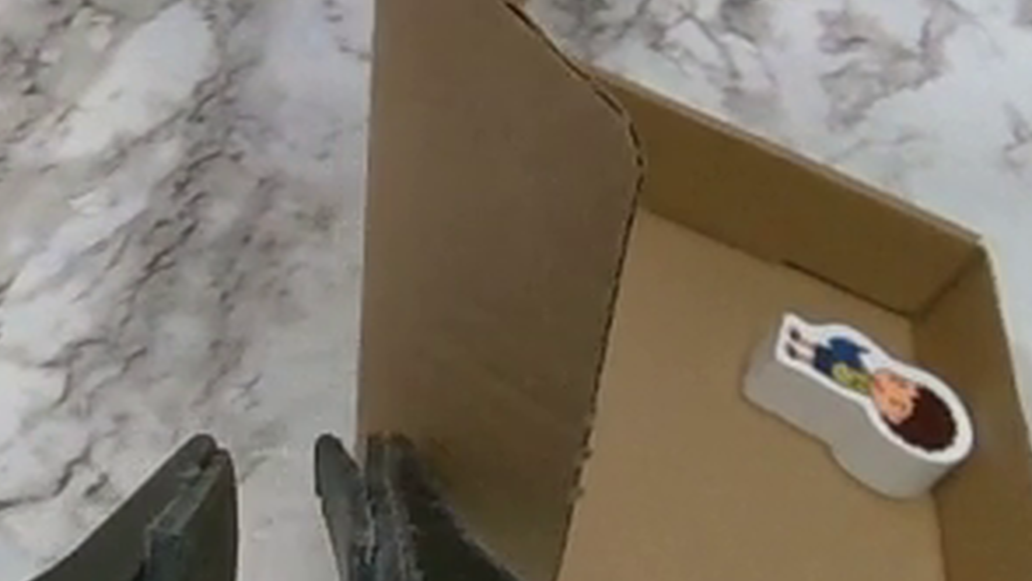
Does the small cartoon-child sticker have a width below 4.9 cm?
A) No
B) Yes
Answer:
B
Would the small cartoon-child sticker need to be nudged right or left to be horizontally centred in the image?
A) left
B) right
Answer:
A
